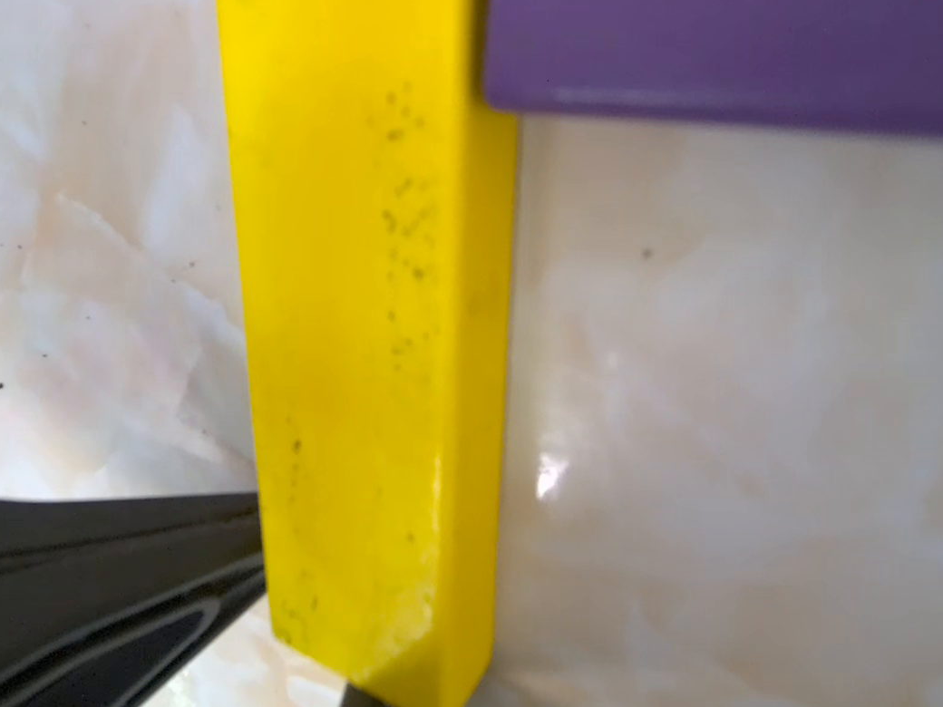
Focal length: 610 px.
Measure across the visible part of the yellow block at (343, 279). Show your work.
Real size ≈ 3.1 cm
Edge pixels: (243, 288), (510, 265)
Size in pixels = √((510 - 243)² + (288 - 265)²) = 268 px
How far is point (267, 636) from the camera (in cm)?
11.7
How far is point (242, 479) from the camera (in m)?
0.11
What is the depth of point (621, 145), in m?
0.06
